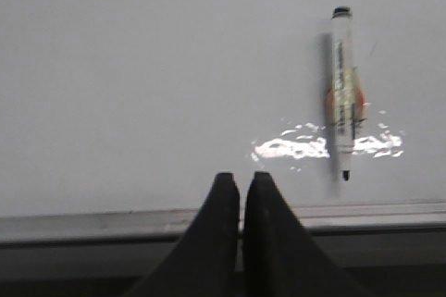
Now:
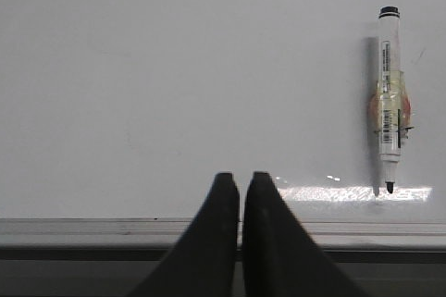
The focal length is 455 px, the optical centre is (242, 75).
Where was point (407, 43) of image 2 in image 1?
[362, 37]
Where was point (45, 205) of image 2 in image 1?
[26, 207]
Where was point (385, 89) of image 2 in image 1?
[339, 85]
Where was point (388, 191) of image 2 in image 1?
[344, 178]
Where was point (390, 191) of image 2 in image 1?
[346, 179]
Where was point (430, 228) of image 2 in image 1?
[382, 209]
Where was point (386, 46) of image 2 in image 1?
[339, 45]
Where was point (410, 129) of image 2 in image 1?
[364, 120]
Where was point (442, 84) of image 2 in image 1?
[394, 75]
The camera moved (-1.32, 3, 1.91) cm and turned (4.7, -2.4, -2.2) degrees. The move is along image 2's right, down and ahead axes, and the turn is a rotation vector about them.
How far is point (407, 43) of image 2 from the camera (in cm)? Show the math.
In image 1: (362, 37)
Lens distortion: small
With the camera's turn undone = (362, 37) rotated by (-4.7, 2.4, 2.2) degrees = (383, 79)
Disparity in y = 79 - 43 = 36 px
Pixels from centre = 79 - 75 = 4 px
Depth = (focal length · move down - pixels from centre · move ahead) / disparity = (455 · 3 - 4 · 1.91) / 36 = (1365 - 7.64) / 36 = 1357.36 / 36 = 37.7 cm
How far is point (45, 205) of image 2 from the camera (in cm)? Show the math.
In image 1: (26, 207)
Lens distortion: small
With the camera's turn undone = (26, 207) rotated by (-4.7, 2.4, 2.2) degrees = (38, 237)
Disparity in y = 237 - 205 = 32 px
Pixels from centre = 237 - 75 = 162 px
Depth = (focal length · move down - pixels from centre · move ahead) / disparity = (455 · 3 - 162 · 1.91) / 32 = (1365 - 309.42) / 32 = 1055.58 / 32 = 33.0 cm
